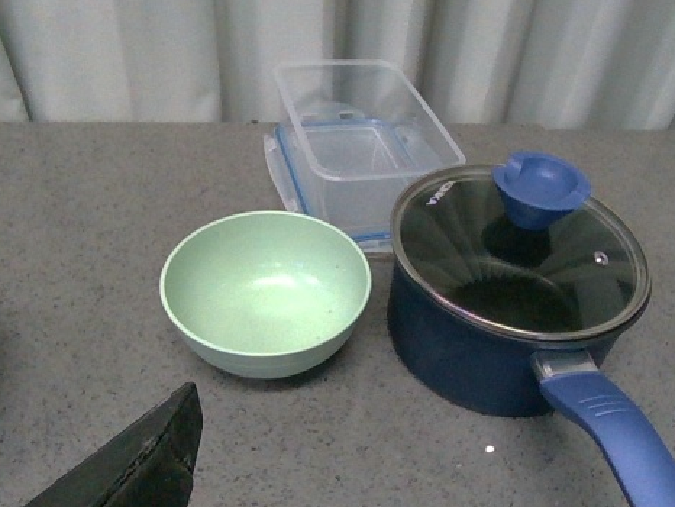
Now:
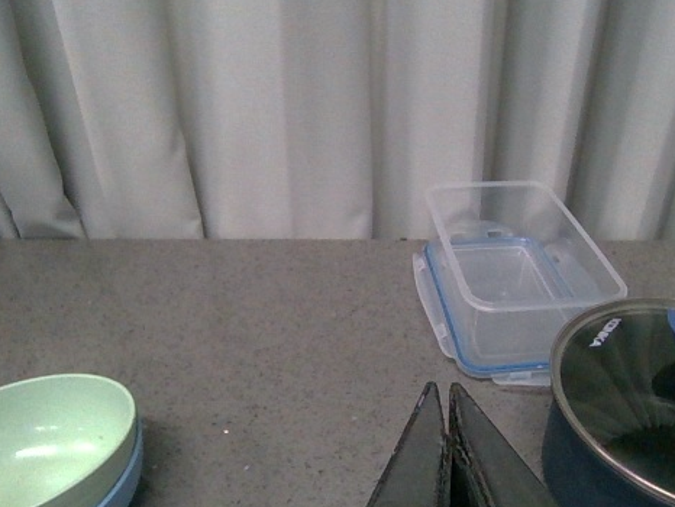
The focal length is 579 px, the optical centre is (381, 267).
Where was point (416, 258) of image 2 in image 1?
[267, 139]
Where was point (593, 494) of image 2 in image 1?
[428, 335]
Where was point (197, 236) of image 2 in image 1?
[20, 118]
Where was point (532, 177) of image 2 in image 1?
[381, 58]
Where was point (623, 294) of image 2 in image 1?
[461, 163]
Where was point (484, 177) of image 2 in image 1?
[334, 57]
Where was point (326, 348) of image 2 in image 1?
[175, 228]
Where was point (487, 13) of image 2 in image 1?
out of view
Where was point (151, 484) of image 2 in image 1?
out of view
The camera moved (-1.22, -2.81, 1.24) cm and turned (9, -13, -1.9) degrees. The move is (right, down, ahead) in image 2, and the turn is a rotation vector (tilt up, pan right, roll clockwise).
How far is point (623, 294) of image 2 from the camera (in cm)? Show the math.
Same point in image 1: (461, 163)
Lens distortion: small
Without the rotation = (461, 163) rotated by (-9, 13, 1.9) degrees = (602, 257)
Parallax in y = 257 - 294 = -37 px
Pixels from centre = 257 - 267 = -10 px
Depth = (focal length * move down - pixels from centre * move ahead) / parallax = (579 * (-2.81) - (-10) * 1.24) / (-37) = (-1626.99 - (-12.4)) / (-37) = -1614.59 / (-37) = 43.6 cm
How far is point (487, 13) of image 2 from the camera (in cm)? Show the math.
Same point in image 1: out of view, so can't triangulate
Depth ~ 52.8 cm
